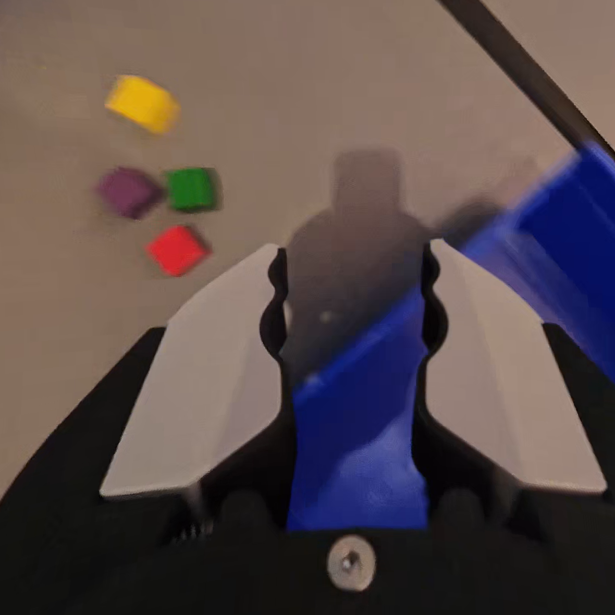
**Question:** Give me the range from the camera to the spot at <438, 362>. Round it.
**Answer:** approx. 8 centimetres

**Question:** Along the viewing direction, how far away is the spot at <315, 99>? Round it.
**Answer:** approx. 30 centimetres

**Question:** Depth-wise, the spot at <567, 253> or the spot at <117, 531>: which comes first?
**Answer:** the spot at <117, 531>

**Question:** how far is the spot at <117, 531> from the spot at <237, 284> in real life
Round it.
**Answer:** approx. 6 centimetres

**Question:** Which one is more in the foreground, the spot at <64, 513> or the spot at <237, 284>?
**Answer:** the spot at <64, 513>

